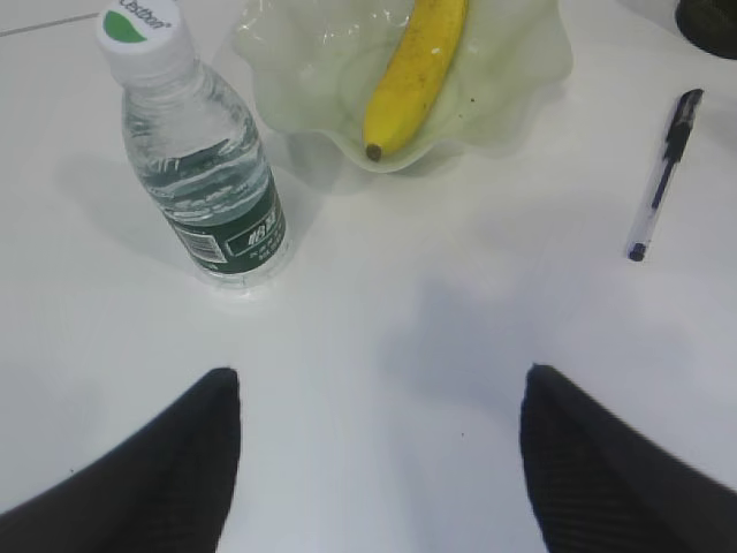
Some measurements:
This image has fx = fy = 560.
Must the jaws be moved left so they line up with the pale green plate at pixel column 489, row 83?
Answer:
no
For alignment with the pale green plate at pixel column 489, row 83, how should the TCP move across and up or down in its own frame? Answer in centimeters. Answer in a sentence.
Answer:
In the gripper's frame, pointing the fingers straight at the pale green plate at pixel column 489, row 83 calls for a shift of 8.3 cm to the right and 4.2 cm up.
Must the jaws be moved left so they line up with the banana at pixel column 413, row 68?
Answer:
no
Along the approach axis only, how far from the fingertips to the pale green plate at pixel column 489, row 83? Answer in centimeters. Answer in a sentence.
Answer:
Measured along the approach axis, the fingertips are short of the pale green plate at pixel column 489, row 83 by 33.2 cm.
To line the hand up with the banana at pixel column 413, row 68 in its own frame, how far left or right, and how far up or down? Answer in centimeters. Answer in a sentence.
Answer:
Aligning the claw with the banana at pixel column 413, row 68 in the tool frame takes 2.5 cm to the right and 5.4 cm up.
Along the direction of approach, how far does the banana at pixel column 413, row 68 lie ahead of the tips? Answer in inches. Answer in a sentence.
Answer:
The axial distance from the jaws to the banana at pixel column 413, row 68 is 11.8 in.
